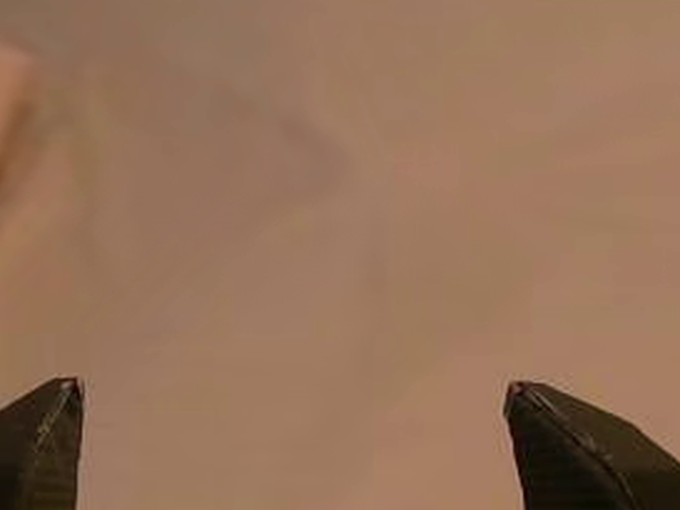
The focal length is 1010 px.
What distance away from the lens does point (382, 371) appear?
52.3cm

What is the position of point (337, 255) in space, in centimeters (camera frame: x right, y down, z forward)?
(-0.3, 0.0, 59.5)

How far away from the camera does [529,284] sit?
0.566 m

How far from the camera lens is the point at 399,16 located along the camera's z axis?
809mm

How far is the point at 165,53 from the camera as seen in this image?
0.797 meters

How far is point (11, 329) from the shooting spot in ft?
1.903

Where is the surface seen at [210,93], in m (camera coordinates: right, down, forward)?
(-0.098, -0.122, 0.756)

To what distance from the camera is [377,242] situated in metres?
0.600

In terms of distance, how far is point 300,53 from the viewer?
30.85 inches

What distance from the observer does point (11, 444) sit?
90mm

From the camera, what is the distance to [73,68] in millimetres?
797
